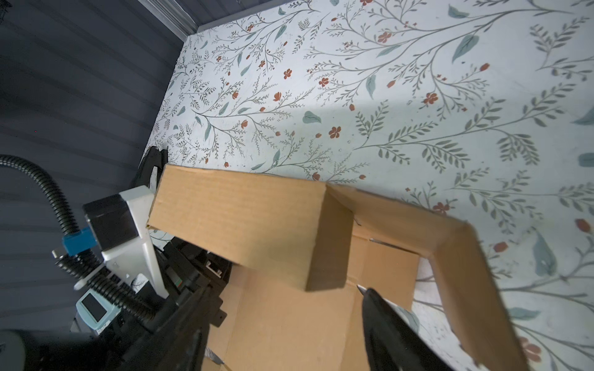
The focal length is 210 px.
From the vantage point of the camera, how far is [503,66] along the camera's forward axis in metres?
0.202

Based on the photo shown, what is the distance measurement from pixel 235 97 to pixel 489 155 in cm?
37.7

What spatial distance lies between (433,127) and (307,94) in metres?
0.171

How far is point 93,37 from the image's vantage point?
0.459 m

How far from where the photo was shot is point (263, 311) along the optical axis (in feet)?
0.873

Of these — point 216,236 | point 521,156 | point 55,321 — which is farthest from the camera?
point 55,321

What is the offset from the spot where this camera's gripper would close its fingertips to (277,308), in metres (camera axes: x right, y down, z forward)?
(-0.010, 0.097, 0.163)

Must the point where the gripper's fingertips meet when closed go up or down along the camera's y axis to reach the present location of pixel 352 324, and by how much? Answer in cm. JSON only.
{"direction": "down", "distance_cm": 8.8}

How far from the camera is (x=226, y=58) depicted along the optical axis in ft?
1.481

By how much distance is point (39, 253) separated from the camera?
45.2 centimetres

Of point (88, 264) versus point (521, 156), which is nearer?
point (88, 264)

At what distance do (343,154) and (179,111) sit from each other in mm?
422

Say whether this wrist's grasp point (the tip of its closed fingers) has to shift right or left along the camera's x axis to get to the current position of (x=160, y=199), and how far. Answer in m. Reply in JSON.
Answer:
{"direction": "left", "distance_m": 0.100}

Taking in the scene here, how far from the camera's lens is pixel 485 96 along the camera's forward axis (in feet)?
0.667

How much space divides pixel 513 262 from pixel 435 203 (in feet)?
0.217

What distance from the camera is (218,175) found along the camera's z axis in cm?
14.3

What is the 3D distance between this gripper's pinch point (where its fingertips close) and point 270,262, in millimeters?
18

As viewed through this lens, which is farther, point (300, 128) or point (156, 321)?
point (300, 128)

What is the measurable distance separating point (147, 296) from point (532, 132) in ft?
1.223

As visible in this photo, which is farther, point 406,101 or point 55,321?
point 55,321

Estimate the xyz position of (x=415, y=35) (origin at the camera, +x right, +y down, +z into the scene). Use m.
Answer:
(0.158, -0.165, 0.253)

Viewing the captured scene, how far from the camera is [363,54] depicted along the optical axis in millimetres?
283

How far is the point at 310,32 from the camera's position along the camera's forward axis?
0.344 meters

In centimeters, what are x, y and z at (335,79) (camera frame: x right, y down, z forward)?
(7.1, -13.5, 29.6)

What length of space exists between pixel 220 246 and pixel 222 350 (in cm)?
23.9

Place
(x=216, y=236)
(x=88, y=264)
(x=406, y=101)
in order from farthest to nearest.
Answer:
(x=406, y=101) → (x=88, y=264) → (x=216, y=236)

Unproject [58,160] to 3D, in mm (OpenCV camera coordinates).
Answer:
(-491, -41, 451)
